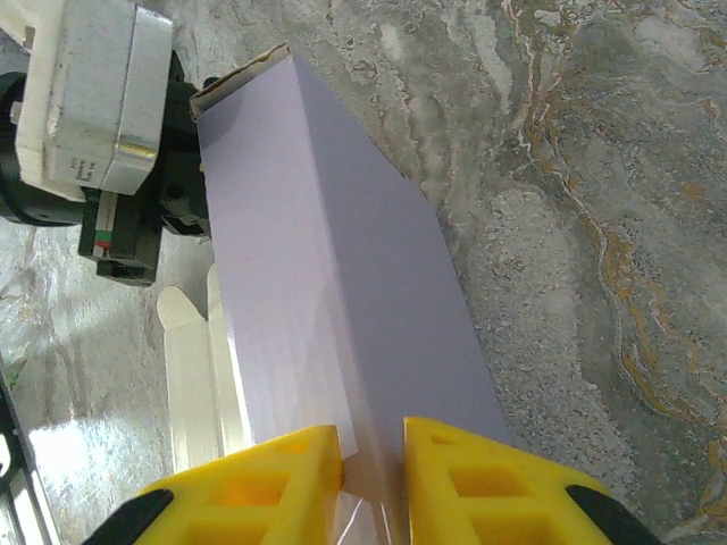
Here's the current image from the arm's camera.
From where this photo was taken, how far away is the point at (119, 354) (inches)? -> Around 14.1in
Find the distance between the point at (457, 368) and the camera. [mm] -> Around 168mm
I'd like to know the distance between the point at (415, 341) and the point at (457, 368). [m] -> Around 0.040m
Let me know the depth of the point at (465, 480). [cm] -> Around 7.2cm
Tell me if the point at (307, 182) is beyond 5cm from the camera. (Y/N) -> Y
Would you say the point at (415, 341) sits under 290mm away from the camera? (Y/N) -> Y
